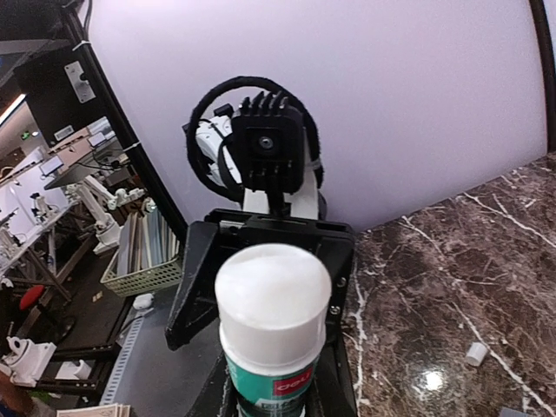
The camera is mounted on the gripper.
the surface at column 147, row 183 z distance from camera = 61.1 cm
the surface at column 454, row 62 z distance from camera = 49.9 cm
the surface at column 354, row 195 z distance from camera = 64.4 cm
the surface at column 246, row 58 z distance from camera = 51.4 cm
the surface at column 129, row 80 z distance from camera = 52.5 cm
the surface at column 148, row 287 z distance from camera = 74.1 cm
